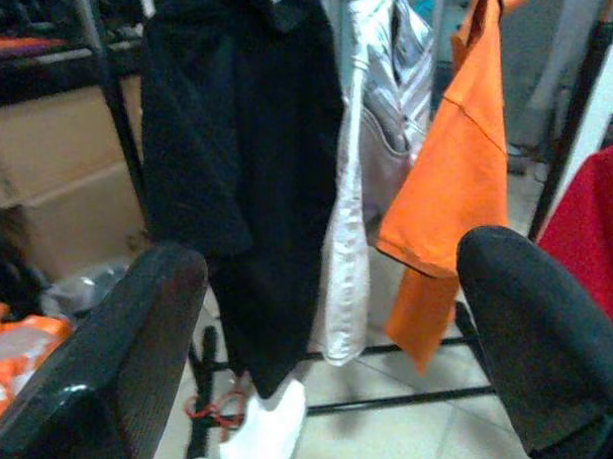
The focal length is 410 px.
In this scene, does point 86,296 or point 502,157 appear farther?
point 86,296

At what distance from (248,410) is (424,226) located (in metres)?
0.558

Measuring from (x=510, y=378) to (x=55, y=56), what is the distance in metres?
1.044

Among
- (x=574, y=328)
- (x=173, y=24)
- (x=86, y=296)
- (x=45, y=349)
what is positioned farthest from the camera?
(x=86, y=296)

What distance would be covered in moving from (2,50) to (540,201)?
1.058m

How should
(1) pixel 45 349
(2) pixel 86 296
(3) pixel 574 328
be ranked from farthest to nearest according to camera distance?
(2) pixel 86 296
(1) pixel 45 349
(3) pixel 574 328

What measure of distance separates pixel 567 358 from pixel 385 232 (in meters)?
0.442

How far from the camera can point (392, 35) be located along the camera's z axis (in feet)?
1.638

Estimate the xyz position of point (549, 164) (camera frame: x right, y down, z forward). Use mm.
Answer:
(395, -105, 665)

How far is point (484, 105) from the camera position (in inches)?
18.43

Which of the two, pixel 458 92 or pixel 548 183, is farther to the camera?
pixel 548 183

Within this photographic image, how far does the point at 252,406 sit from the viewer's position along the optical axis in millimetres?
828

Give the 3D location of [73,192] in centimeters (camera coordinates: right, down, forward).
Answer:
(-53.4, -8.5, 93.2)

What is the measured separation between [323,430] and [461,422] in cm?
27.6

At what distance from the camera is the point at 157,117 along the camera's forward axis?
1.381ft

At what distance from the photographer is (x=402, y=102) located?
52.7cm

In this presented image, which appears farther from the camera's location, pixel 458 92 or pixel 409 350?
pixel 409 350

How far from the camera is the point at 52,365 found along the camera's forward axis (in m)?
0.060

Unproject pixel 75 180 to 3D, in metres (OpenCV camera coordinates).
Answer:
(-0.553, -0.118, 0.974)

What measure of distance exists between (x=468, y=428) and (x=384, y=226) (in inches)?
21.65

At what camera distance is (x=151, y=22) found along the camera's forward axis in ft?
1.307

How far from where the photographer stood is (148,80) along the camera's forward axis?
40.5cm

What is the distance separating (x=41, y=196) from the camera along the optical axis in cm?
91.5
